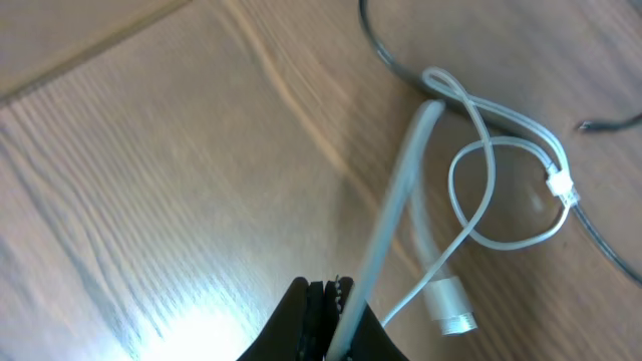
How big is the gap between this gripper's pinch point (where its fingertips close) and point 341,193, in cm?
15.8

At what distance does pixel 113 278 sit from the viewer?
0.226 m

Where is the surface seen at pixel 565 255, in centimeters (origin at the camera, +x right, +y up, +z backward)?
(19.4, -5.9, -25.9)

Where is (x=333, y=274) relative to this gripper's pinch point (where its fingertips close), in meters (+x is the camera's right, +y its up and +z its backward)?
(0.008, -0.035, -0.145)

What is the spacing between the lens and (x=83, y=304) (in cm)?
22.1

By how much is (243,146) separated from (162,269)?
0.105 m

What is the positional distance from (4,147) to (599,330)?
46.8cm

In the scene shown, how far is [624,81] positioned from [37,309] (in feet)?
1.651

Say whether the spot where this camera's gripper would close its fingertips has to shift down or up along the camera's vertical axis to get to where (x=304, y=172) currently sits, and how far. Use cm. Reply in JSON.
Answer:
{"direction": "up", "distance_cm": 4.0}

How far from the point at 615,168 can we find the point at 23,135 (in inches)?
18.58

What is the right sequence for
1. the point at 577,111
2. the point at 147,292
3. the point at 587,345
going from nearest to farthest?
the point at 147,292
the point at 587,345
the point at 577,111

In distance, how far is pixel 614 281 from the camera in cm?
26.0

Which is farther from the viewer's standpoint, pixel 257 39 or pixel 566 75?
pixel 566 75

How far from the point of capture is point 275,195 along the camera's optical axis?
0.806 ft

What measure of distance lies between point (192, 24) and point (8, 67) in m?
0.132

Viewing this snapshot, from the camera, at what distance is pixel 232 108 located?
0.831 feet

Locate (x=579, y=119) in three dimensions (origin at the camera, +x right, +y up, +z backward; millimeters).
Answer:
(223, 54, -281)

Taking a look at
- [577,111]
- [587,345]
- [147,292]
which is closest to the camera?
[147,292]

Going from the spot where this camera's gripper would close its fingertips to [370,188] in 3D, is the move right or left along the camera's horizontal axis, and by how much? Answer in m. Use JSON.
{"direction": "right", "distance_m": 0.037}

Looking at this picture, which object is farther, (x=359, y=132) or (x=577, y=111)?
(x=577, y=111)

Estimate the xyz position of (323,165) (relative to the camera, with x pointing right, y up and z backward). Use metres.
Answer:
(0.000, 0.012, -0.253)

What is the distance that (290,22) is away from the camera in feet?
0.886

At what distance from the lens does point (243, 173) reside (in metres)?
0.246

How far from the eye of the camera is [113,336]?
0.220 m

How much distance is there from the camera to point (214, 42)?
261 millimetres

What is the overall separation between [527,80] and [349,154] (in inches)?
6.83

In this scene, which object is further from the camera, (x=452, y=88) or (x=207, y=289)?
(x=452, y=88)
